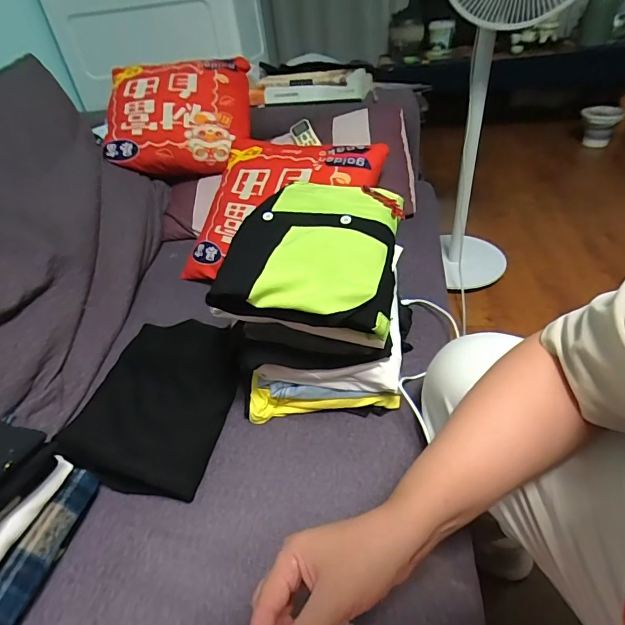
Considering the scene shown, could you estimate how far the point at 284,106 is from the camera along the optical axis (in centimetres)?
107.2

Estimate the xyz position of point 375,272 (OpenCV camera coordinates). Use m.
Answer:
(0.075, -0.047, 0.506)

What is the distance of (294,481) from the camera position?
1.810ft

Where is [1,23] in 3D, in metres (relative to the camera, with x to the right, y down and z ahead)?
(-0.874, -0.813, 1.192)

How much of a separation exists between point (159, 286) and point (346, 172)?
1.462 feet

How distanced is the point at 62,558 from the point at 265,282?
408 mm

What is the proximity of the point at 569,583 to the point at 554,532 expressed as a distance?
0.04 metres

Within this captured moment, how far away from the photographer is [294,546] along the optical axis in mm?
320

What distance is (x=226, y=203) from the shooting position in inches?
33.98

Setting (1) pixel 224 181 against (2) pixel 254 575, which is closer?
(2) pixel 254 575

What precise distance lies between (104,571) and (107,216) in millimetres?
655

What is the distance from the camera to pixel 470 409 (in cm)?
37.6

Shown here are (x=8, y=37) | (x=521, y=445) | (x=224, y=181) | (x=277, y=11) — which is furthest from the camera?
(x=277, y=11)

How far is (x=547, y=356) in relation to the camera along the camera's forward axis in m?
0.39

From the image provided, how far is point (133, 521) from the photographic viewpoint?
1.770ft

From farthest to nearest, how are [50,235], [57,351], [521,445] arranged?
1. [50,235]
2. [57,351]
3. [521,445]

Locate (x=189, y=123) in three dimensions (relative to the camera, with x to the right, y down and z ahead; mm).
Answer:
(-276, -422, 949)

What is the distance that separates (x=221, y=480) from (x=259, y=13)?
126.3 centimetres

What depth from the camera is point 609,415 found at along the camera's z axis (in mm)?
342

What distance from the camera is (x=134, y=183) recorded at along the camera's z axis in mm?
974

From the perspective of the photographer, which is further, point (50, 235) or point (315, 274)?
point (50, 235)

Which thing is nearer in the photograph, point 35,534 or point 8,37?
point 35,534

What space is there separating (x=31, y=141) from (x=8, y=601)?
77.6 cm
